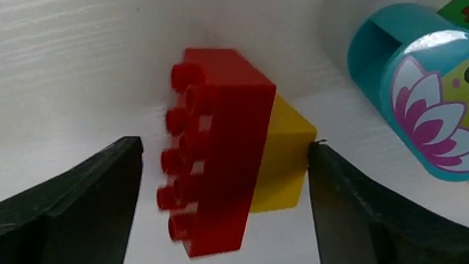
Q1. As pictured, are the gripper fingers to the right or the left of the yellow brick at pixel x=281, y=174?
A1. Left.

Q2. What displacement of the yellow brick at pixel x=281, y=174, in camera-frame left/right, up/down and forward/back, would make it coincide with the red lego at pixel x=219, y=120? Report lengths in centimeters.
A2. Left: 1.9 cm; up: 1.8 cm; back: 1.7 cm.

